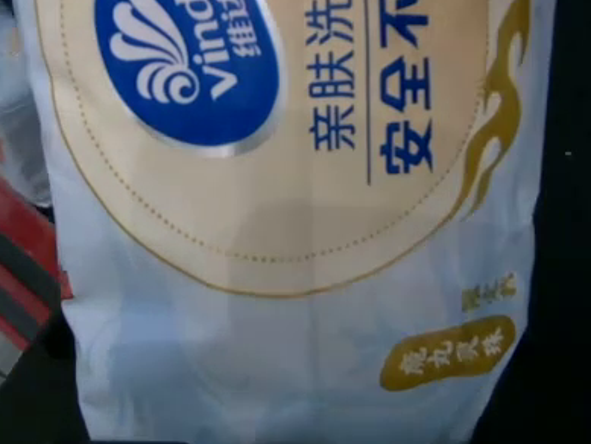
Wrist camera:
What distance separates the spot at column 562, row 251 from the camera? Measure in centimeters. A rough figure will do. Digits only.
43

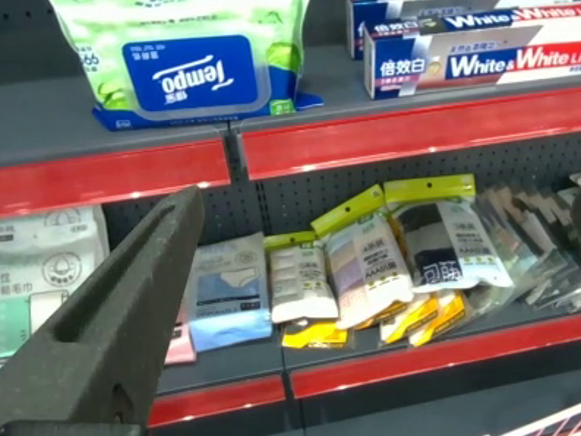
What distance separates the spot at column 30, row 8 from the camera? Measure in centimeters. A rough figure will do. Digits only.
61

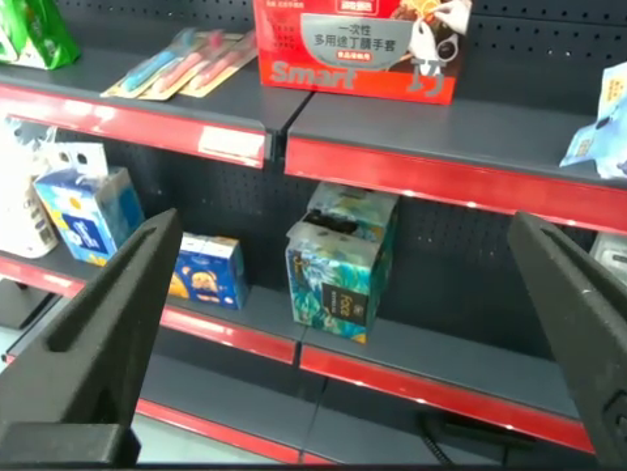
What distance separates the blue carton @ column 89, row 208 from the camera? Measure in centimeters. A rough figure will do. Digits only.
70

